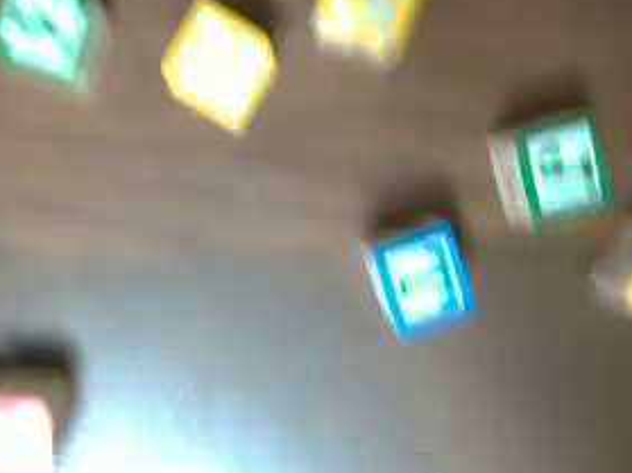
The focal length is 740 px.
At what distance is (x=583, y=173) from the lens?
27.1 centimetres

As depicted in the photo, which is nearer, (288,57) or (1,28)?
(1,28)

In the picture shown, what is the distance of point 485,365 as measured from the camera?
0.308 meters

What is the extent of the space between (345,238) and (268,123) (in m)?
0.055

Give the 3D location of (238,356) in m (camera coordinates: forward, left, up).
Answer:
(0.299, 0.032, -0.050)

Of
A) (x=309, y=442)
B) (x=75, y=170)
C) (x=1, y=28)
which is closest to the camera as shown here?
(x=1, y=28)

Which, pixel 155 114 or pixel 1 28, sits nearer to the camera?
pixel 1 28

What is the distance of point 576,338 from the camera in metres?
0.309

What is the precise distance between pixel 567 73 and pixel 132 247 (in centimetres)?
18.4

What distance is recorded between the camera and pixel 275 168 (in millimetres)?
291

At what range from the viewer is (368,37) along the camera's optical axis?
0.259 meters

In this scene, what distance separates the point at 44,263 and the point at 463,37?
0.187 meters

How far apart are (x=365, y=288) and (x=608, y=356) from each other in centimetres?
10.6

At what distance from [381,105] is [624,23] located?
0.098 m

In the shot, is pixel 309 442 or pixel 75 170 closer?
pixel 75 170

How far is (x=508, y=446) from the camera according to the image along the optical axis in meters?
0.313

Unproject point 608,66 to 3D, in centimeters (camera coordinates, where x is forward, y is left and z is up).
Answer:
(29.7, -11.3, 6.5)

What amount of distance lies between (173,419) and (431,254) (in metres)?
0.126

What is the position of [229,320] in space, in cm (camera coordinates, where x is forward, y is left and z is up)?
(29.7, 3.5, -3.4)

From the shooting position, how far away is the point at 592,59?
0.297 meters

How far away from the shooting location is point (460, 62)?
0.959ft

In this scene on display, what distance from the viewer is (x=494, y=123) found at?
0.296 meters

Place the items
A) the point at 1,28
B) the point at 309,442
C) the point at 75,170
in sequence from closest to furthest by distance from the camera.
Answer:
the point at 1,28, the point at 75,170, the point at 309,442
